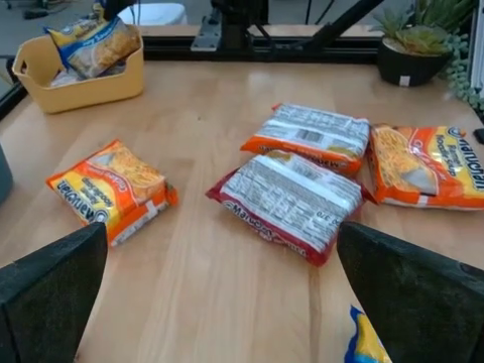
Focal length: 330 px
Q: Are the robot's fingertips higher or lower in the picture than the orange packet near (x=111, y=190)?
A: The robot's fingertips are lower in the picture.
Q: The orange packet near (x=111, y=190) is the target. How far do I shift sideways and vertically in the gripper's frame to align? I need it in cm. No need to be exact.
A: The sideways and vertical offset from the gripper's axis to the orange packet near (x=111, y=190) is 10 cm to the left and 7 cm down.
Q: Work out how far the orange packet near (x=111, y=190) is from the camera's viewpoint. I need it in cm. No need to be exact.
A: Maybe 36 cm.
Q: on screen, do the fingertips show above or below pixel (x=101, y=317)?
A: In the picture, the fingertips are above pixel (x=101, y=317).
